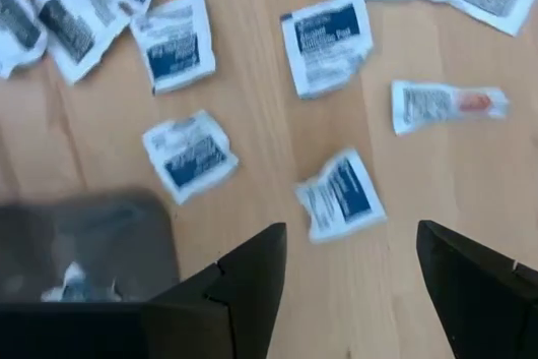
Question: A graduated filter darkens the photo progressively toward its top edge. Which of the alcohol pad packet seen at 325,28 or the white packet seen at 336,194 gets darkened more?
Answer: the alcohol pad packet

Question: Scanning this photo from bottom to top, which do you reach first, the alcohol pad packet seen at 325,28 or the white packet seen at 336,194?
Answer: the white packet

